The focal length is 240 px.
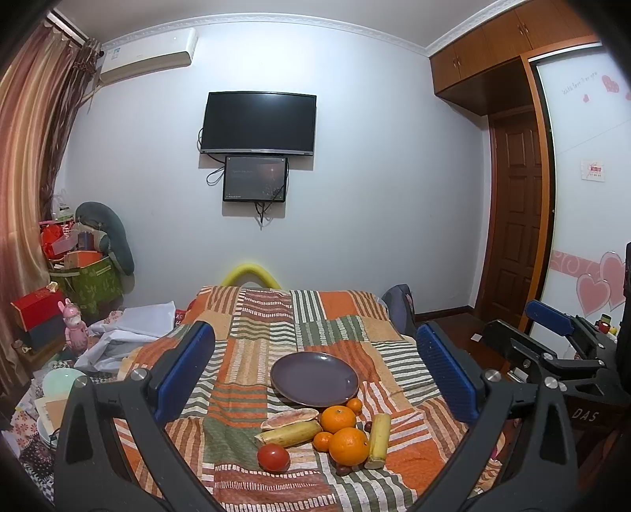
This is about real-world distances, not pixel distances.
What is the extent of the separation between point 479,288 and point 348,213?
1547 millimetres

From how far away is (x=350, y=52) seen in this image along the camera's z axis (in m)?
1.401

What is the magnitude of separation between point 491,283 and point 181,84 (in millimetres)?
3047

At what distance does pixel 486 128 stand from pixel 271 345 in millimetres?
2569

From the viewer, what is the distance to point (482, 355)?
1.382 m

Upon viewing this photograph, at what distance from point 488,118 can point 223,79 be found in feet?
7.766

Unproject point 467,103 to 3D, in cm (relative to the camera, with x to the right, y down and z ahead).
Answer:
(138.2, -138.0, 158.9)

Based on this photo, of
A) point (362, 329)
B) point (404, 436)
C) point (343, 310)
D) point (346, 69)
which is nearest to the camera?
point (404, 436)

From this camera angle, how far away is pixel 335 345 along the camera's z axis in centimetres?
63.9

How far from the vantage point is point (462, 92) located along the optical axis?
1.424 meters

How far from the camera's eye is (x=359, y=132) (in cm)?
155.4

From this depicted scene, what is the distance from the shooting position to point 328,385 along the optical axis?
0.475m

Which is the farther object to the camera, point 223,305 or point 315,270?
point 315,270

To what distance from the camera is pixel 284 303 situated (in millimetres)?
862

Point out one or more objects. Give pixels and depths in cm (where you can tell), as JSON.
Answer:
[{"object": "dark television", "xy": [258, 122], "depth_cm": 133.6}, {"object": "pale wall", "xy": [375, 197], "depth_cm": 167.0}, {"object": "wooden door", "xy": [517, 221], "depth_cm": 153.4}, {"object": "smaller screen", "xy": [254, 179], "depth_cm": 139.8}, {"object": "air conditioner", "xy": [148, 53]}]

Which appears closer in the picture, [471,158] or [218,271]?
[218,271]

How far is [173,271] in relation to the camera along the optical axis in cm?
145.8

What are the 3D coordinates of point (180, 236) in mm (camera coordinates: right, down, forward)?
(-911, -118, 1430)
